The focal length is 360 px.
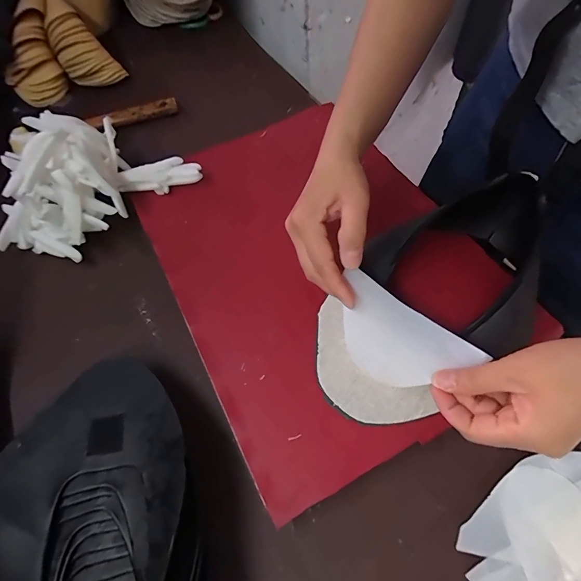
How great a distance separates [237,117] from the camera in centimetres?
82.0

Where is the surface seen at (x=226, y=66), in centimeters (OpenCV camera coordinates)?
(-13.4, -46.9, 75.4)

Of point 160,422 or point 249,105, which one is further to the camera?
point 249,105

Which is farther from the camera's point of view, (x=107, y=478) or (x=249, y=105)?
(x=249, y=105)

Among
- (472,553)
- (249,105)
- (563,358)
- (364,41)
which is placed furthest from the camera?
(249,105)

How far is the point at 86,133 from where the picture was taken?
0.423m

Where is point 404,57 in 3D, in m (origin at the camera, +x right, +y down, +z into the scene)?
(0.102, -0.208, 0.322)

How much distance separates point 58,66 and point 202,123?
0.274 meters

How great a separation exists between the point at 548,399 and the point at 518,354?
0.109ft

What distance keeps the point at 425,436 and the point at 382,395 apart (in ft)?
0.148

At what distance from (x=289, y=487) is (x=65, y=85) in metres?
0.689

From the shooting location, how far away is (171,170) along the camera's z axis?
0.421 metres

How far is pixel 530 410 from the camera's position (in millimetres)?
224

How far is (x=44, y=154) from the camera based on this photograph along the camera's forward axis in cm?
35.8

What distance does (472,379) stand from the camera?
0.250 m

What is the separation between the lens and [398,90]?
33.4 centimetres

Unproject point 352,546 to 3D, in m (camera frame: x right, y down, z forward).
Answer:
(0.047, 0.196, 0.275)

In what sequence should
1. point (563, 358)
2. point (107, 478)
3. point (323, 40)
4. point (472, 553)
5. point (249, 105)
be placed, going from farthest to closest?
point (249, 105), point (323, 40), point (107, 478), point (472, 553), point (563, 358)

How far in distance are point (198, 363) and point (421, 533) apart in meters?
0.235

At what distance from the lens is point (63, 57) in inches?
21.89

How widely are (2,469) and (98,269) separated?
8.16 inches

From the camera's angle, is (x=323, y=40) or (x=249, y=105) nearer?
(x=323, y=40)

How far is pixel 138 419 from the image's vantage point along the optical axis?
0.988ft
